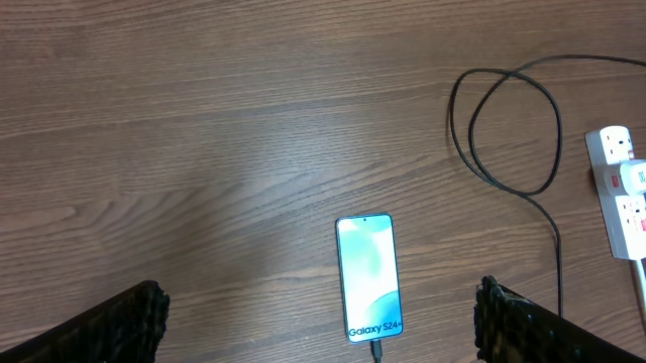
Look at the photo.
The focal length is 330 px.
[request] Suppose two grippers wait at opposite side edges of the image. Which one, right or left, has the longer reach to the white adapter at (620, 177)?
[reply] left
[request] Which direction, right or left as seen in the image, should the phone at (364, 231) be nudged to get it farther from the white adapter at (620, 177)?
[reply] left
